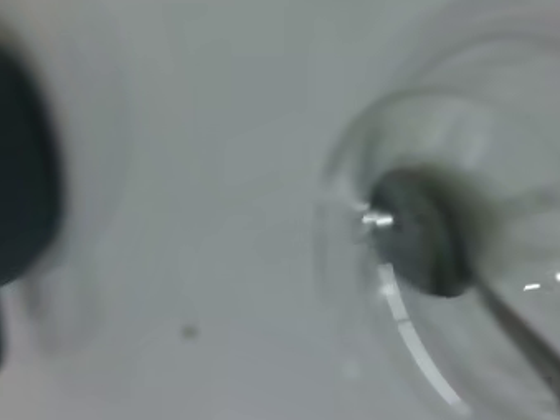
estimated depth of the spot at pixel 222,263	0.28 meters.
distance from the spoon at 422,232 to the spot at pixel 303,328	0.06 meters.
nearest to cam (the spot at pixel 549,81|the spoon at 422,232)	The spot at pixel 549,81.
range the spot at pixel 384,263 to the spot at pixel 222,263	0.07 meters.
